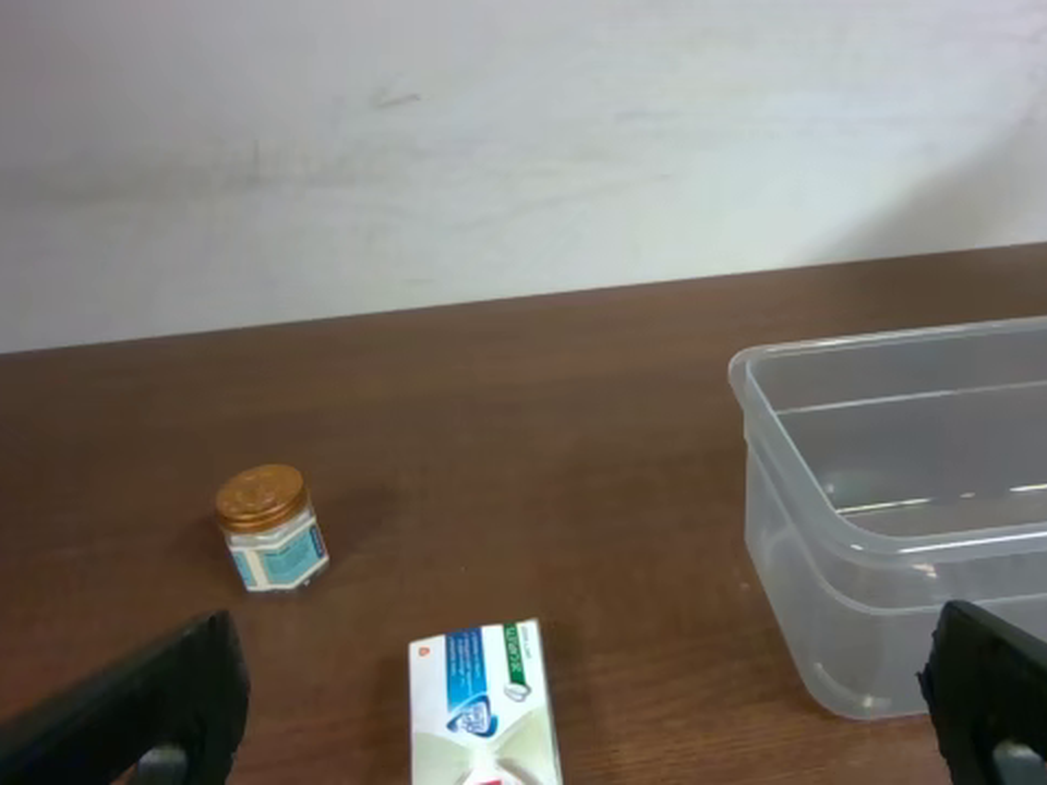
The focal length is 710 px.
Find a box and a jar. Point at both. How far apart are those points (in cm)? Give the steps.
Box: at (483, 707), depth ~ 24.9 cm
Jar: at (269, 524), depth ~ 31.8 cm
Gap in the image plane ~ 11.9 cm
Depth gap = 31.8 - 24.9 = 6.9 cm
Total distance = sqrt(gap in the image plane**2 + depth gap**2) = sqrt(11.9**2 + 6.9**2) = 13.8 cm
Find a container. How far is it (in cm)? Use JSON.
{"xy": [1030, 467], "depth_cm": 34.7}
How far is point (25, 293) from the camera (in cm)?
57.2
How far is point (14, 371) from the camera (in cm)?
56.1
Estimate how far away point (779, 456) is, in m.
0.25
